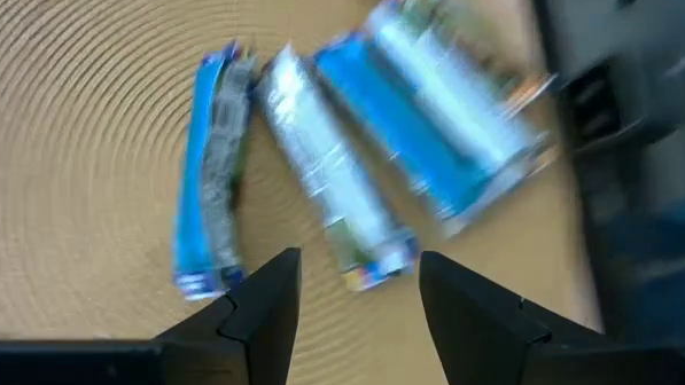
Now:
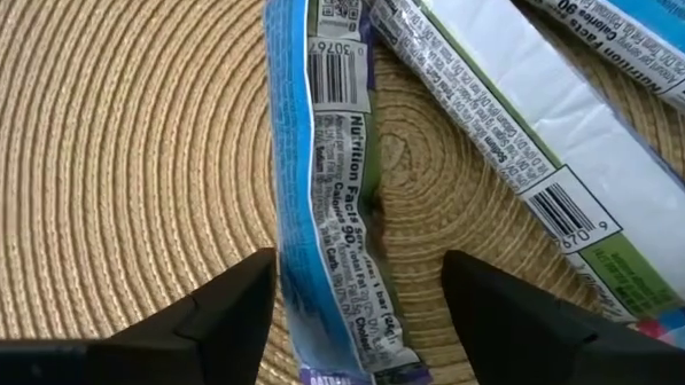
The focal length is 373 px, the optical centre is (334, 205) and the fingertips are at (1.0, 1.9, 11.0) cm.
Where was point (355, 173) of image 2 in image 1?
[226, 166]
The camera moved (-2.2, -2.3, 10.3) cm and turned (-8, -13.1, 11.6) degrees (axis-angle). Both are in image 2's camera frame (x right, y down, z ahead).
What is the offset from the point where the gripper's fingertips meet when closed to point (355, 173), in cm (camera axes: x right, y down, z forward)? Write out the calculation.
Match in image 1: (226, 166)
Lens distortion: small
With the camera's turn undone = (226, 166) rotated by (8, 13.1, -11.6) degrees = (302, 129)
Disparity in x = 302 - 355 = -53 px
Pixels from centre = 302 - 334 = -32 px
Depth = (focal length * move right - pixels from centre * move ahead) / disparity = (373 * (-2.2) - (-32) * 10.3) / (-53) = (-820.6 - (-329.6)) / (-53) = -491 / (-53) = 9.3 cm
Right of the camera = (x - centre x) * depth / focal length = (355 - 334) * 9.3 / 373 = 0.5 cm
Down from the camera = (y - centre y) * depth / focal length = (173 - 205) * 9.3 / 373 = -0.8 cm
From the fingertips = (right, down, depth) - fingertips = (0.5, -0.8, 9.3) - (1.0, 1.9, 11.0) = (-0.5, -2.7, -1.7) cm
Would the fingertips close on that exact spot? no
